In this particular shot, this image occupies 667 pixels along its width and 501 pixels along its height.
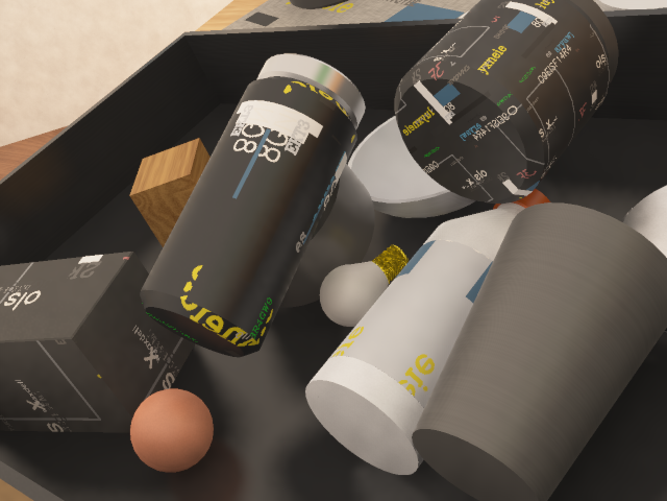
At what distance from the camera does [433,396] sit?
1.191 feet

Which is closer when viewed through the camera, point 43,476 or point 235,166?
point 235,166

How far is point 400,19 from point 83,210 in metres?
0.335

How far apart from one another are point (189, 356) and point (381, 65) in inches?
10.44

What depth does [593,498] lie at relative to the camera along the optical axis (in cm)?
37.2

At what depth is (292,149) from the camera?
451 mm

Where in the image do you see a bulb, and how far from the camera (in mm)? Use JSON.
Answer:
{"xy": [360, 286], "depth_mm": 495}

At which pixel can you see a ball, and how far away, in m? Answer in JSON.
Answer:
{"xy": [171, 430], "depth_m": 0.455}

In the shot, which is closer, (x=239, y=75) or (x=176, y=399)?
(x=176, y=399)

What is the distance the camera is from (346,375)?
39.4cm

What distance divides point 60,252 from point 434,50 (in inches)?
16.02

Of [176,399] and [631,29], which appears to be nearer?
[176,399]

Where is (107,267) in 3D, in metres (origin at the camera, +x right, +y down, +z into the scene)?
(-0.128, 0.010, 0.517)

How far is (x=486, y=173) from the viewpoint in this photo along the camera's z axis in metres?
0.456

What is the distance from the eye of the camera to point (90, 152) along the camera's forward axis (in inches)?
29.65

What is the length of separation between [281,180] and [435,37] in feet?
0.754

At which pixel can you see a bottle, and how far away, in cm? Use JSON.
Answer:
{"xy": [408, 340], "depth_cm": 40.1}

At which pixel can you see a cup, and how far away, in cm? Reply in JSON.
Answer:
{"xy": [543, 352], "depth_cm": 34.7}

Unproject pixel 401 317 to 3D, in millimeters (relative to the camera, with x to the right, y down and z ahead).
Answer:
(31, 30, 410)

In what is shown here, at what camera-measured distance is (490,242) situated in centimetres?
43.4

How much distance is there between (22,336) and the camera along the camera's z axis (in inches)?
19.46
